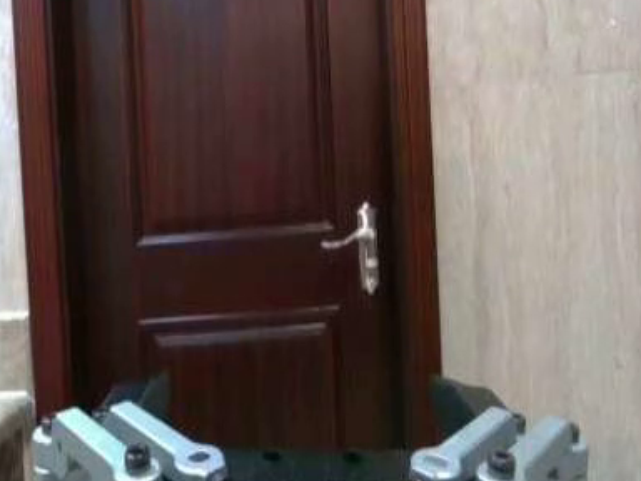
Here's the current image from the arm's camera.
Question: how far away is the spot at (x=324, y=293) from the camera in this shot
(in centimetres)
Answer: 119.1

Question: Say how far the spot at (x=533, y=97) is from the spot at (x=389, y=147). (in centimetres)
Answer: 28.6

Question: i need the depth for the spot at (x=87, y=17)
(in centimetres)
Answer: 115.5

Question: How far do you reckon the spot at (x=112, y=94) is from the spot at (x=368, y=177), in centimetres?
Answer: 57.9

Question: What distance separates the spot at (x=112, y=94) from the camera, in centimetres?
Answer: 116.1

